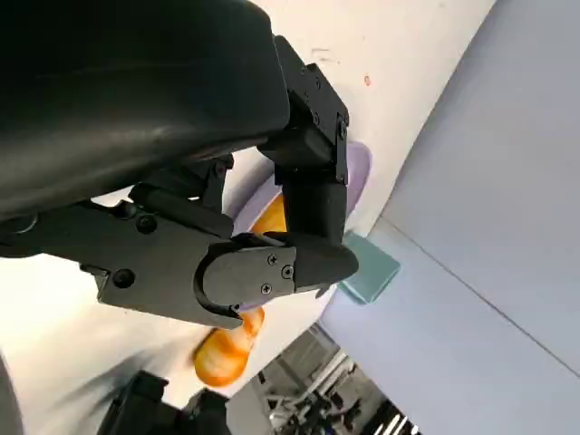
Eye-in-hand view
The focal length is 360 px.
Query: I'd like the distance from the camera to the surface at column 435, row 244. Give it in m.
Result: Roughly 0.581 m from the viewpoint.
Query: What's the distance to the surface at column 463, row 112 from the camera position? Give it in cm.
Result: 48.2 cm or so.
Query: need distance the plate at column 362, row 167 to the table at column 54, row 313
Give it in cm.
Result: 29.3 cm
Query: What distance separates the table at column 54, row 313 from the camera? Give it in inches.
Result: Roughly 8.2 in.
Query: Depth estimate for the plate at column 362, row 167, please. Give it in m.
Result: The plate at column 362, row 167 sits about 0.377 m away.
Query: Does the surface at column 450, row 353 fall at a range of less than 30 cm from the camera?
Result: No
